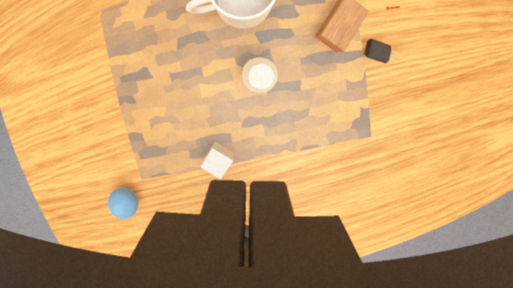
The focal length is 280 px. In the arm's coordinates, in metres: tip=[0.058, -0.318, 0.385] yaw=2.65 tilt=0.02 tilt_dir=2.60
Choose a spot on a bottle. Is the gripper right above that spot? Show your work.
Bottle: at (259, 74)
Spot straight below the gripper: (244, 90)
Offset right in the image ≈ 0.016 m
Offset up in the image ≈ 0.030 m
Image right, in the arm's axes = (cos(yaw), sin(yaw)) = (cos(2.65), sin(2.65)) = (-0.882, 0.472)
Image up, in the arm's axes = (-sin(yaw), cos(yaw)) = (-0.472, -0.882)
Move = offset right × image right + offset up × image up = 0.016 × (-0.882, 0.472) + 0.030 × (-0.472, -0.882) = (-0.028, -0.019) m
New position = tip + move = (0.058, -0.318) + (-0.028, -0.019) = (0.030, -0.337) m
Distance to move = √((-0.028)² + (-0.019)²) = 0.034 m
Lined up (within 0.02 m)? 0.034 ≥ 0.02, so no
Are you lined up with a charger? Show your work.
Charger: at (378, 51)
Spot straight below the gripper: (244, 90)
Offset right in the image ≈ 0.208 m
Offset up in the image ≈ 0.075 m
Image right, in the arm's axes = (cos(yaw), sin(yaw)) = (cos(2.65), sin(2.65)) = (-0.882, 0.472)
Image up, in the arm's axes = (-sin(yaw), cos(yaw)) = (-0.472, -0.882)
Move = offset right × image right + offset up × image up = 0.208 × (-0.882, 0.472) + 0.075 × (-0.472, -0.882) = (-0.219, 0.032) m
New position = tip + move = (0.058, -0.318) + (-0.219, 0.032) = (-0.161, -0.286) m
Distance to move = √((-0.219)² + 0.032²) = 0.221 m
Lined up (within 0.02 m)? 0.221 ≥ 0.02, so no
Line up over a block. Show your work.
Block: at (342, 24)
Spot straight below the gripper: (244, 90)
Offset right in the image ≈ 0.137 m
Offset up in the image ≈ 0.108 m
Image right, in the arm's axes = (cos(yaw), sin(yaw)) = (cos(2.65), sin(2.65)) = (-0.882, 0.472)
Image up, in the arm's axes = (-sin(yaw), cos(yaw)) = (-0.472, -0.882)
Move = offset right × image right + offset up × image up = 0.137 × (-0.882, 0.472) + 0.108 × (-0.472, -0.882) = (-0.172, -0.031) m
New position = tip + move = (0.058, -0.318) + (-0.172, -0.031) = (-0.114, -0.349) m
Distance to move = √((-0.172)² + (-0.031)²) = 0.175 m
Lined up before moving (within 0.02 m)? 0.175 ≥ 0.02, so no
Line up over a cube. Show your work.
Cube: at (217, 160)
Spot straight below the gripper: (244, 90)
Offset right in the image ≈ -0.040 m
Offset up in the image ≈ -0.104 m
Image right, in the arm's axes = (cos(yaw), sin(yaw)) = (cos(2.65), sin(2.65)) = (-0.882, 0.472)
Image up, in the arm's axes = (-sin(yaw), cos(yaw)) = (-0.472, -0.882)
Move = offset right × image right + offset up × image up = -0.040 × (-0.882, 0.472) + (-0.104) × (-0.472, -0.882) = (0.084, 0.073) m
New position = tip + move = (0.058, -0.318) + (0.084, 0.073) = (0.142, -0.245) m
Distance to move = √(0.084² + 0.073²) = 0.111 m
Lined up before moving (within 0.02 m)? 0.111 ≥ 0.02, so no
